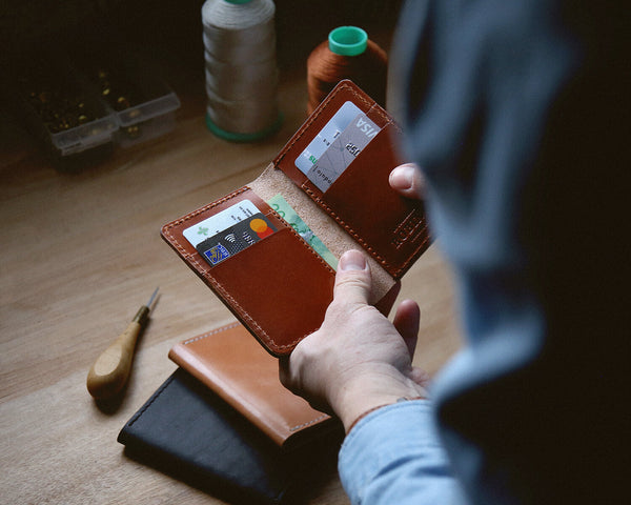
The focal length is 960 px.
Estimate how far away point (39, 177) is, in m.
0.824
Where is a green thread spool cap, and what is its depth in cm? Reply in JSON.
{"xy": [244, 136], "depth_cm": 86.3}
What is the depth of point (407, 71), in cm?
39.3
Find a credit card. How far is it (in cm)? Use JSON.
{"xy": [343, 152], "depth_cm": 67.7}
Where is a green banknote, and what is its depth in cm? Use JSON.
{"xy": [302, 228], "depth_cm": 68.6}
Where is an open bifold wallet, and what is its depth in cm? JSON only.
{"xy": [307, 223], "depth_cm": 68.8}
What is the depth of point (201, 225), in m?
0.674
